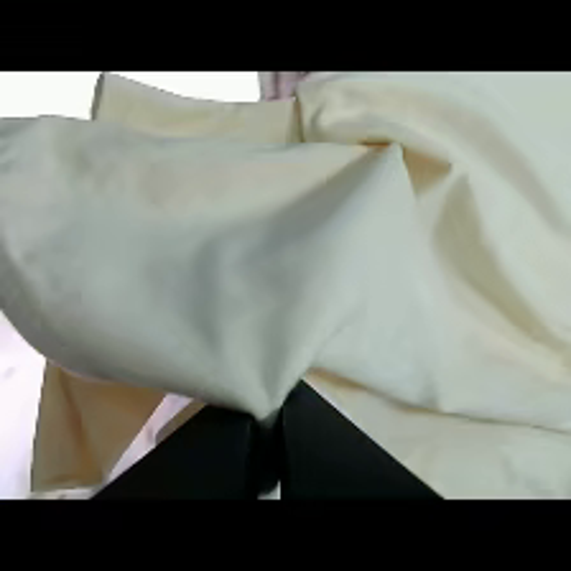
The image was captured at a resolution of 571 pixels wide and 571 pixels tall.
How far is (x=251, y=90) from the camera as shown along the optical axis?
311 millimetres

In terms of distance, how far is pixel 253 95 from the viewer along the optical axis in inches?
12.28

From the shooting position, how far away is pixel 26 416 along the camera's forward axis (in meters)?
0.271

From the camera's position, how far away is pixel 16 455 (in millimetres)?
271

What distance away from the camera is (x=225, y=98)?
0.304m
